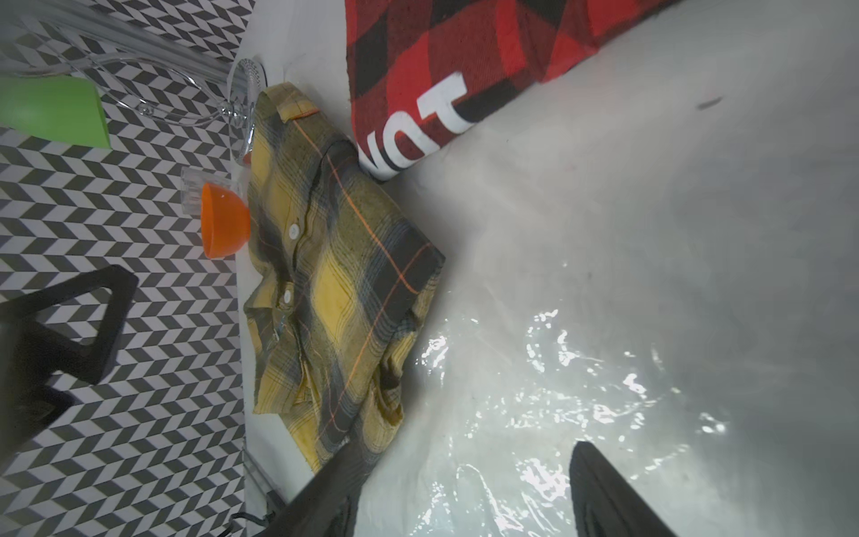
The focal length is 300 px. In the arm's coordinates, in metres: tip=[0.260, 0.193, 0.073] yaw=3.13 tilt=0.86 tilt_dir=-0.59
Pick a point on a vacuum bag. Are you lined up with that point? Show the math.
Vacuum bag: pixel (557, 372)
Spot straight below the gripper: (534, 386)
Error right in the image ≈ 0.010 m
Error up in the image ≈ 0.009 m
Image right, in the arm's axes = (cos(yaw), sin(yaw)) = (cos(3.13), sin(3.13)) = (-1.000, 0.012)
Image up, in the arm's axes = (-sin(yaw), cos(yaw)) = (-0.012, -1.000)
Move = error right × image right + error up × image up = 0.010 × (-1.000, 0.012) + 0.009 × (-0.012, -1.000) = (-0.010, -0.009) m
Target = tip + move = (0.260, 0.193) + (-0.010, -0.009) = (0.250, 0.184) m
Distance to move = √((-0.010)² + (-0.009)²) = 0.013 m
Lined up (within 0.02 m)? 0.013 < 0.02, so yes
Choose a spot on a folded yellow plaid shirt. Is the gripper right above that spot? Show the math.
Folded yellow plaid shirt: pixel (344, 288)
Spot straight below the gripper: (534, 386)
Error right in the image ≈ -0.123 m
Error up in the image ≈ 0.036 m
Image right, in the arm's axes = (cos(yaw), sin(yaw)) = (cos(3.13), sin(3.13)) = (-1.000, 0.012)
Image up, in the arm's axes = (-sin(yaw), cos(yaw)) = (-0.012, -1.000)
Move = error right × image right + error up × image up = -0.123 × (-1.000, 0.012) + 0.036 × (-0.012, -1.000) = (0.123, -0.037) m
Target = tip + move = (0.260, 0.193) + (0.123, -0.037) = (0.383, 0.156) m
Distance to move = √(0.123² + (-0.037)²) = 0.128 m
Lined up (within 0.02 m)? 0.128 ≥ 0.02, so no
